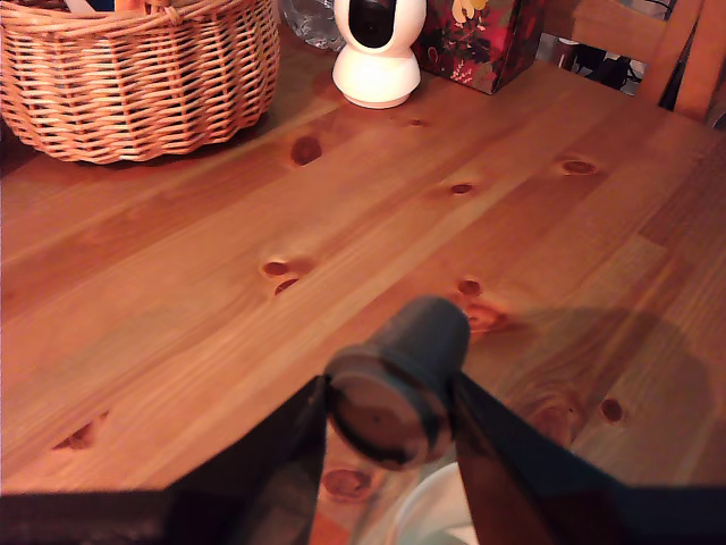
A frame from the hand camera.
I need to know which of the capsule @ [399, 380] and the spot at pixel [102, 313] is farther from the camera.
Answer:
The spot at pixel [102, 313]
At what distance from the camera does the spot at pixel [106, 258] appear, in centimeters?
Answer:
Roughly 33.7 cm
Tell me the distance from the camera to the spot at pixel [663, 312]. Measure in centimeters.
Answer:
Roughly 32.7 cm
